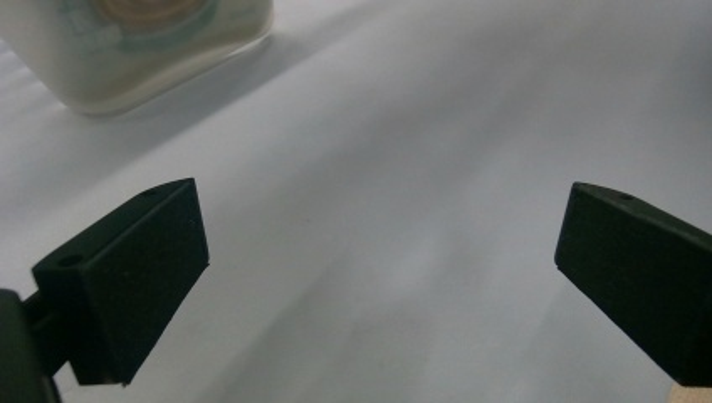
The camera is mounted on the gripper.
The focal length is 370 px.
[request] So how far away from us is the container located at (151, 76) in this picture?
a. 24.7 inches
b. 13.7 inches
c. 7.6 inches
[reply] c
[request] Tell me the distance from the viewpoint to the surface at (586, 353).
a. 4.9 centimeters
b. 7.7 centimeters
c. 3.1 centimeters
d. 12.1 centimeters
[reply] d
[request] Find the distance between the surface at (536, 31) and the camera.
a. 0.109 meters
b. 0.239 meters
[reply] b
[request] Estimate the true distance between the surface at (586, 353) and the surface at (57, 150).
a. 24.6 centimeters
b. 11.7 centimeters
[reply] a
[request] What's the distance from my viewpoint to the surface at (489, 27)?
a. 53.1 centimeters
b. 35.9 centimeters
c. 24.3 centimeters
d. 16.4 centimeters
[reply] c
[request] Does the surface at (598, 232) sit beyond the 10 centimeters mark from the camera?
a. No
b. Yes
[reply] a
